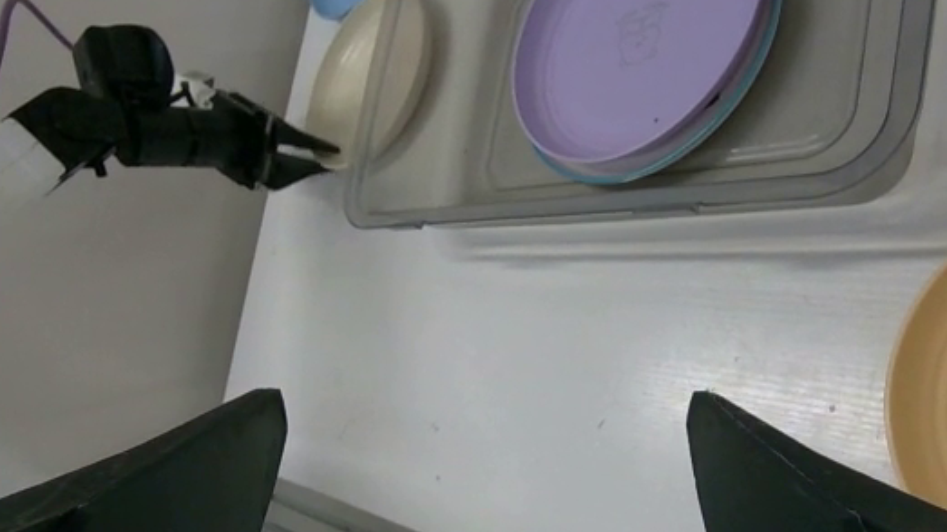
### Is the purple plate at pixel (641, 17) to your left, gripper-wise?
No.

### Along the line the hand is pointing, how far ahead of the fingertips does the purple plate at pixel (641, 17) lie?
38.0 cm.

